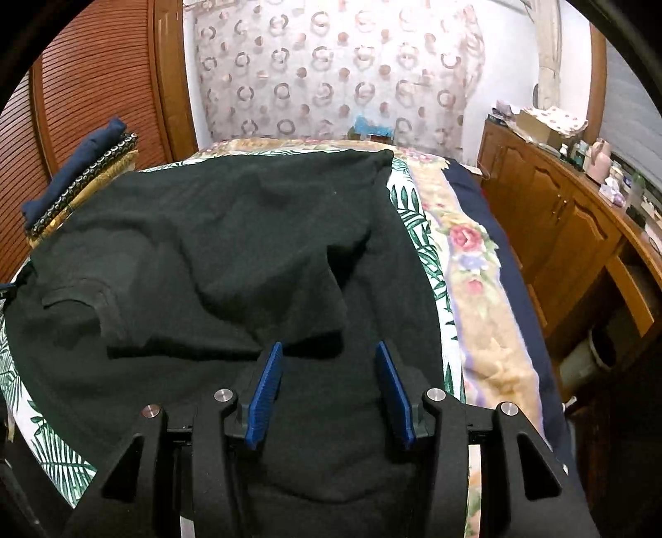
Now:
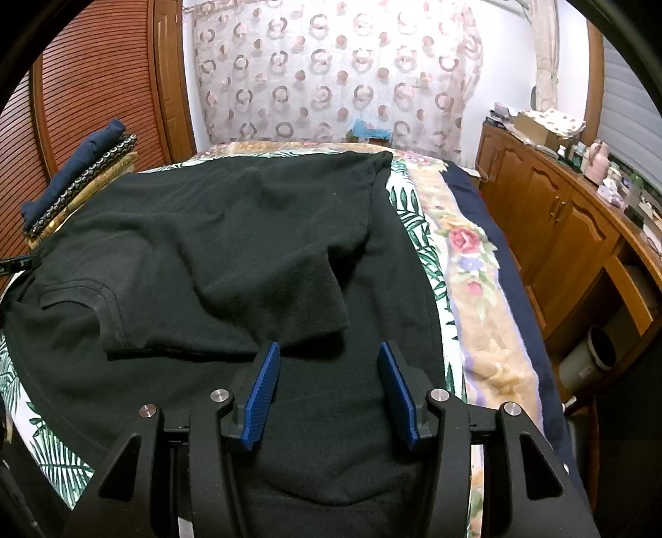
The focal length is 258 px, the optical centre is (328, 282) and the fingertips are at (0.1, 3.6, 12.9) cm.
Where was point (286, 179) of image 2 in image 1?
[286, 178]
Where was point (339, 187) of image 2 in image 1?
[340, 186]
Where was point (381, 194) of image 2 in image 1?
[381, 193]
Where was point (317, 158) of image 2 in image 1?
[317, 157]
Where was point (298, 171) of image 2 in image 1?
[299, 170]
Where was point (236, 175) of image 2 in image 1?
[237, 173]
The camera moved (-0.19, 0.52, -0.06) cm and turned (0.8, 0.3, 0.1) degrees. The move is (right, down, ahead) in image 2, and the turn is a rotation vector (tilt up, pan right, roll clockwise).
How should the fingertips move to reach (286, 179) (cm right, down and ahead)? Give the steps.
In image 1: (286, 178)
Lens distortion: small
With the camera's turn undone = (286, 178) rotated by (-0.8, -0.3, -0.1) degrees = (285, 182)
Disparity in y = 182 - 179 = 3 px, too small to triangulate
Estimated depth ≈ 23.0 cm
Right of the camera ≈ -4.1 cm
Down from the camera ≈ -9.9 cm
From the fingertips = (right, down, depth) - fingertips = (-4.1, -9.9, 23.0) - (0.1, 3.6, 12.9) = (-4.2, -13.5, 10.1) cm
Between the fingers? no
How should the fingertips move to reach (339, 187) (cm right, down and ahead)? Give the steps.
In image 1: (340, 186)
Lens distortion: small
With the camera's turn undone = (340, 186) rotated by (-0.8, -0.3, -0.1) degrees = (338, 190)
Disparity in y = 190 - 187 = 3 px, too small to triangulate
Estimated depth ≈ 22.5 cm
Right of the camera ≈ 1.0 cm
Down from the camera ≈ -8.8 cm
From the fingertips = (right, down, depth) - fingertips = (1.0, -8.8, 22.5) - (0.1, 3.6, 12.9) = (0.9, -12.4, 9.6) cm
Between the fingers? no
